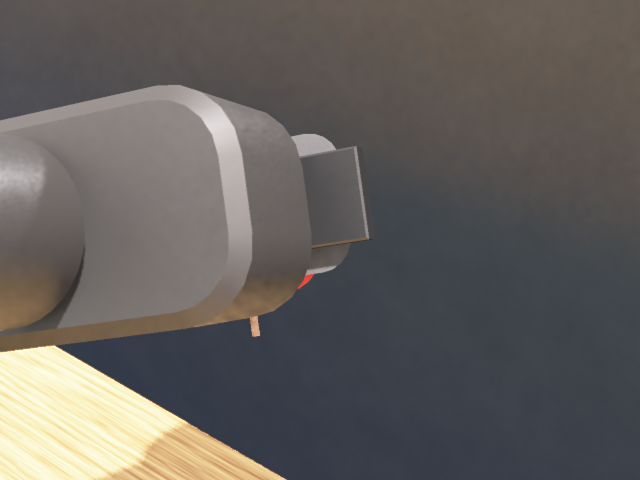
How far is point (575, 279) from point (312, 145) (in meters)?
0.395

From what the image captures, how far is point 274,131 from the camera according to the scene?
0.735 feet

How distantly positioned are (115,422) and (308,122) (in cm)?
27.3

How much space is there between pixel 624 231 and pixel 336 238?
374 mm

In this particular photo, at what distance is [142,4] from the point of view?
2.468ft

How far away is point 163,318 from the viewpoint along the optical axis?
7.98 inches

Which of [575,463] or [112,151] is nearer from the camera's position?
[112,151]

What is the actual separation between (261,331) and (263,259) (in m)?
0.621

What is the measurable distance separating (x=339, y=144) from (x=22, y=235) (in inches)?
19.86

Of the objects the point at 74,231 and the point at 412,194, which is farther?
the point at 412,194

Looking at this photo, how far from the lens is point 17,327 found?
208 millimetres

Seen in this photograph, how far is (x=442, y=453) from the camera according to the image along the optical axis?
0.739 meters

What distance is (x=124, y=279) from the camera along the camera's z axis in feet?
0.672

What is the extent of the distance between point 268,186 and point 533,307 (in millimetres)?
448

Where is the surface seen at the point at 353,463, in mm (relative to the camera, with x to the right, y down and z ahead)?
(27, 182, 813)

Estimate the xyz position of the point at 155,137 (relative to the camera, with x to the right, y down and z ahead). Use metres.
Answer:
(-0.033, -0.021, 0.202)

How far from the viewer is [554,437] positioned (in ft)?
2.174

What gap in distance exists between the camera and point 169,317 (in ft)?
0.663

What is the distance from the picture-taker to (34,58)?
2.860ft

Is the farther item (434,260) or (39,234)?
(434,260)

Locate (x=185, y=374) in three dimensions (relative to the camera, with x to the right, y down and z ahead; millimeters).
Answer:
(-124, 124, 920)
